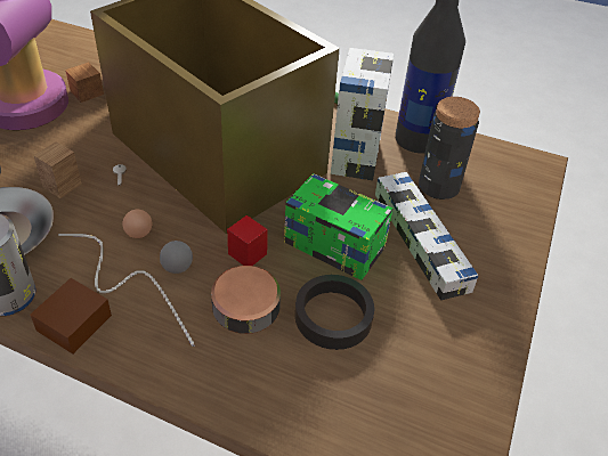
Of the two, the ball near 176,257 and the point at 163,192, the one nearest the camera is the ball near 176,257.
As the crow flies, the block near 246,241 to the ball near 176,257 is 0.092 m.
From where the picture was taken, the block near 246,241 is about 0.843 m away.
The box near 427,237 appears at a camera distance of 0.885 m.
